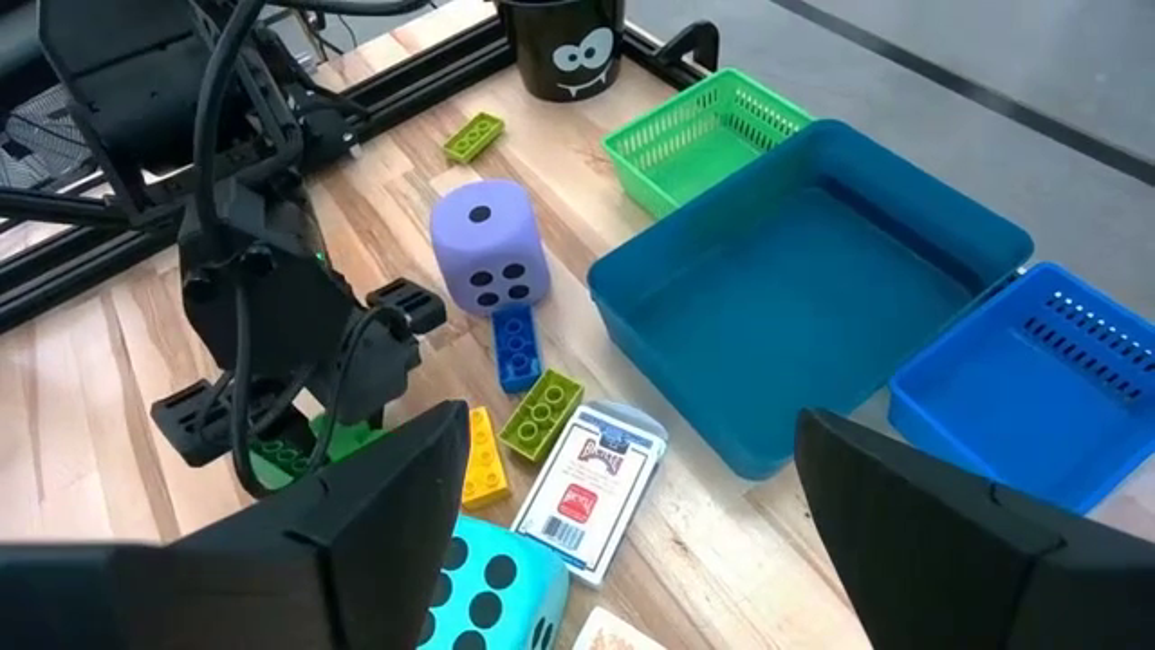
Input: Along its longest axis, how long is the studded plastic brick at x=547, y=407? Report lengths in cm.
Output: 6.3
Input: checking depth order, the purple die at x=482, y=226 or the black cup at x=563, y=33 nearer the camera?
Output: purple die
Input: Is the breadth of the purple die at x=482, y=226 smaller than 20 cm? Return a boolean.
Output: true
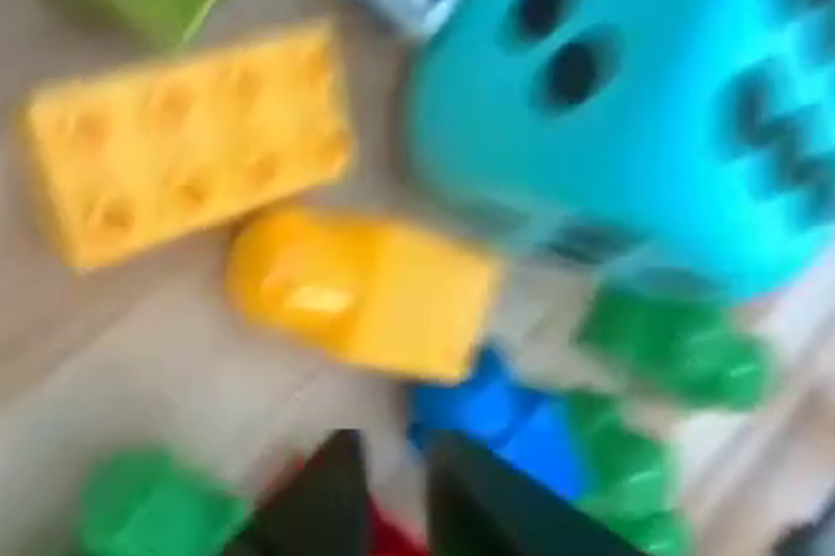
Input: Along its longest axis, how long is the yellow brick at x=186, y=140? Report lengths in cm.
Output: 6.5
